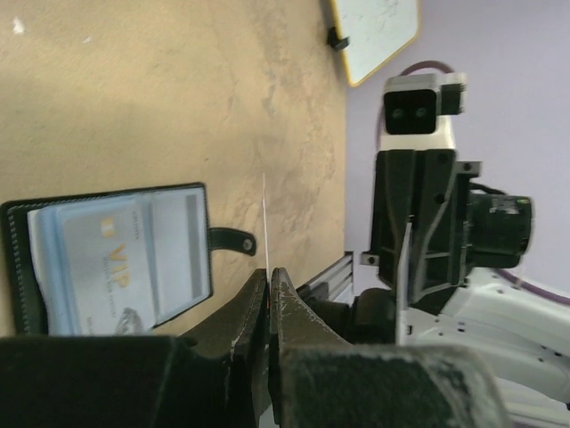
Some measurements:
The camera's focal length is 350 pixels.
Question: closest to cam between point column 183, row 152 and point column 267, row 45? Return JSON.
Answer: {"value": "point column 183, row 152"}

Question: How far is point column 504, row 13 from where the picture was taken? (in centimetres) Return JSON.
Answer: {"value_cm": 64.1}

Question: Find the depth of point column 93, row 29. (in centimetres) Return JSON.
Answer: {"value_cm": 20.5}

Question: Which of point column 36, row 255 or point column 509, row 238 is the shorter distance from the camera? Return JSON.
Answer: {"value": "point column 36, row 255"}

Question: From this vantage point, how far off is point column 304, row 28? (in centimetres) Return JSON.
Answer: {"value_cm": 50.7}

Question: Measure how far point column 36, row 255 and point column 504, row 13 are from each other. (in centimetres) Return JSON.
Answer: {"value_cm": 81.2}

